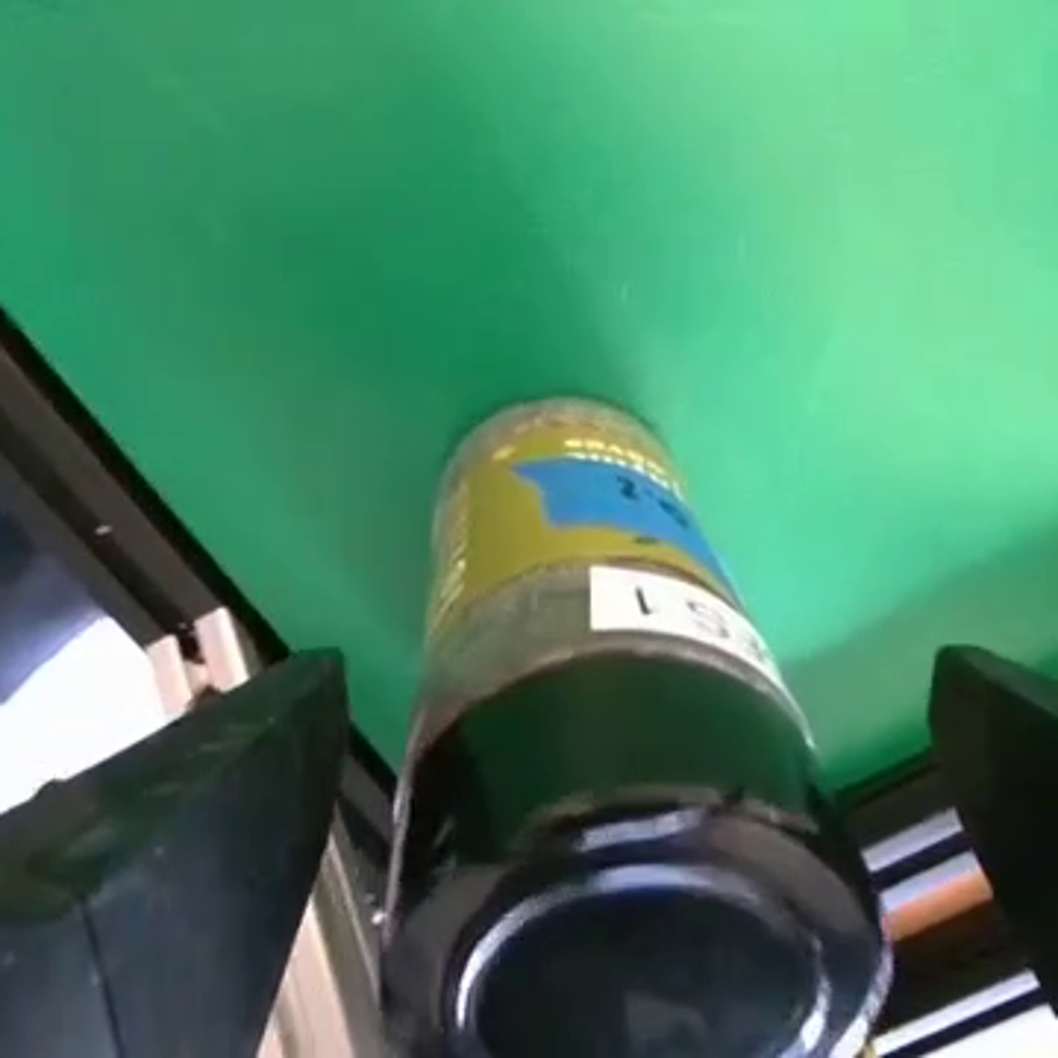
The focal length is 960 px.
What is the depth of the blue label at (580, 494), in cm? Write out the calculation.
True size ≈ 2.6 cm
Opposite edges: (516, 472), (700, 535)
Apparent size = √((700 − 516)² + (535 − 472)²) = 194 px
Distance = focal length × true size / apparent size = 960 × 2.6 / 194 = 12.9 cm
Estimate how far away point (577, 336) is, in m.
0.159
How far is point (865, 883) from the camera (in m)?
0.079
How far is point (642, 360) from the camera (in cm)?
16.1
